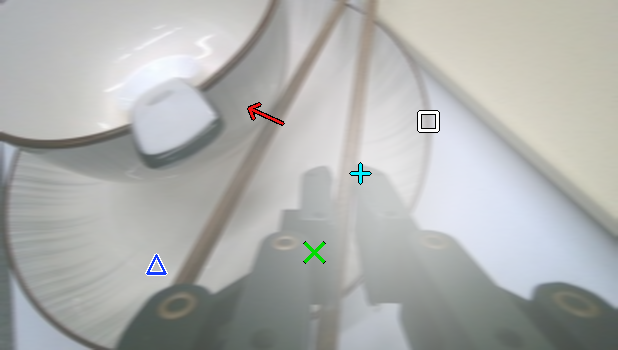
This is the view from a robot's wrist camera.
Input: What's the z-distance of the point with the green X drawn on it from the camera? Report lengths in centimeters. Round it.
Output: 8
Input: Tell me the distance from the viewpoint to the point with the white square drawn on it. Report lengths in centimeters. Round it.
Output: 12
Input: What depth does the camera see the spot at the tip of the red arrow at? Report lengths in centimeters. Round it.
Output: 11
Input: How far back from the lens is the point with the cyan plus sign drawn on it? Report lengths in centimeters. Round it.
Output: 10
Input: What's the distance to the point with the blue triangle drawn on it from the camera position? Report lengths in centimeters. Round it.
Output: 14
